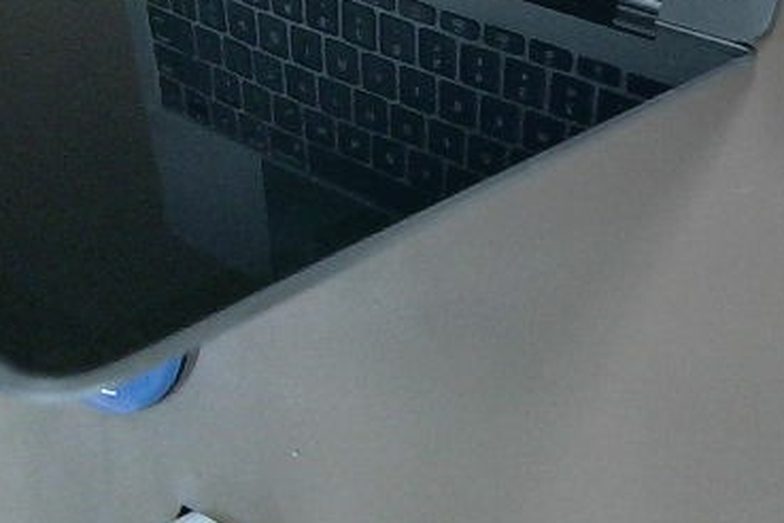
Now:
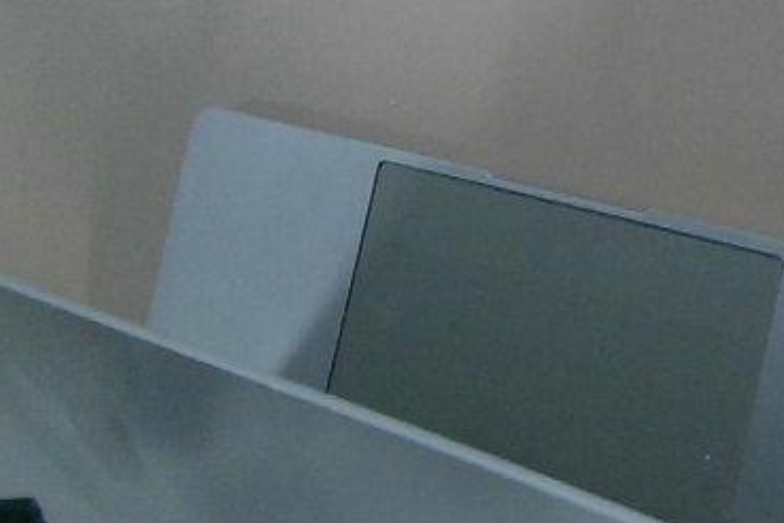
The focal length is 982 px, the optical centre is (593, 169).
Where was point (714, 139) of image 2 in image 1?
out of view
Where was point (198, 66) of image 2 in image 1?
out of view
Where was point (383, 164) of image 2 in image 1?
out of view
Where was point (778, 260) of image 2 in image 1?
out of view
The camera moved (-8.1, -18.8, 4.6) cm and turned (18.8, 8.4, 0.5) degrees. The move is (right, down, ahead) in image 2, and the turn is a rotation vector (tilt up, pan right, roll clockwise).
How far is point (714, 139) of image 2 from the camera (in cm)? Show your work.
Same point in image 1: out of view, so can't triangulate
Depth by eye ≈ 28.4 cm
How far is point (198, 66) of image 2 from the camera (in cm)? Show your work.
Same point in image 1: out of view, so can't triangulate
Depth by eye ≈ 36.6 cm
